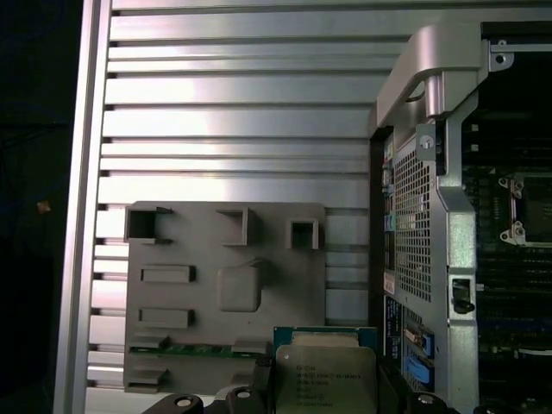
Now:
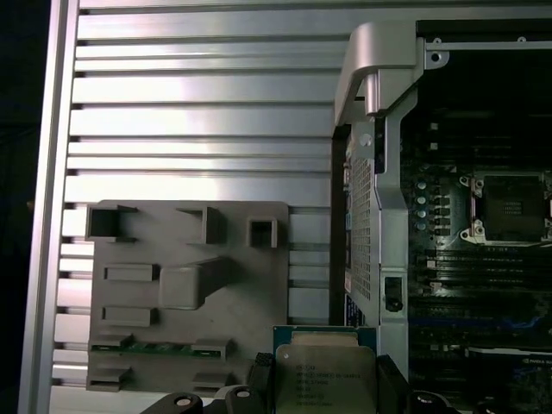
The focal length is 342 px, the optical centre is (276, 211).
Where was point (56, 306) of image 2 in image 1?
[90, 308]
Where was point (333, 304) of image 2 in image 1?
[372, 305]
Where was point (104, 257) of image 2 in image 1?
[140, 258]
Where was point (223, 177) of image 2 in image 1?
[258, 178]
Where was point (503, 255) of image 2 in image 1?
[543, 256]
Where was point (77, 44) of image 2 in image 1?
[109, 45]
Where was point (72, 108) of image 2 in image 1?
[104, 109]
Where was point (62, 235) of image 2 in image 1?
[96, 236]
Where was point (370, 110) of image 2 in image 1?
[432, 112]
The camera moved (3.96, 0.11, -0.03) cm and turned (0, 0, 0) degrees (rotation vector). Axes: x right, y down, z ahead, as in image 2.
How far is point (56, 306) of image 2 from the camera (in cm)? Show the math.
Match in image 1: (90, 308)
Lens distortion: small
Without the rotation = (90, 308) rotated by (0, 0, 0) degrees = (90, 308)
Shift in x = 90 - 56 = 34 px
Pixels from centre = 90 - 276 = -186 px
Depth = (focal length * move right - pixels from centre * move ahead) / shift = (342 * 3.96 - (-186) * (-0.03)) / 34 = (1354.32 - 5.58) / 34 = 1348.74 / 34 = 39.7 cm
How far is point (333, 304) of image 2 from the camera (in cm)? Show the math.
Match in image 1: (372, 305)
Lens distortion: small
Without the rotation = (372, 305) rotated by (0, 0, 0) degrees = (372, 305)
Shift in x = 372 - 333 = 39 px
Pixels from centre = 372 - 276 = 96 px
Depth = (focal length * move right - pixels from centre * move ahead) / shift = (342 * 3.96 - 96 * (-0.03)) / 39 = (1354.32 - (-2.88)) / 39 = 1357.2 / 39 = 34.8 cm
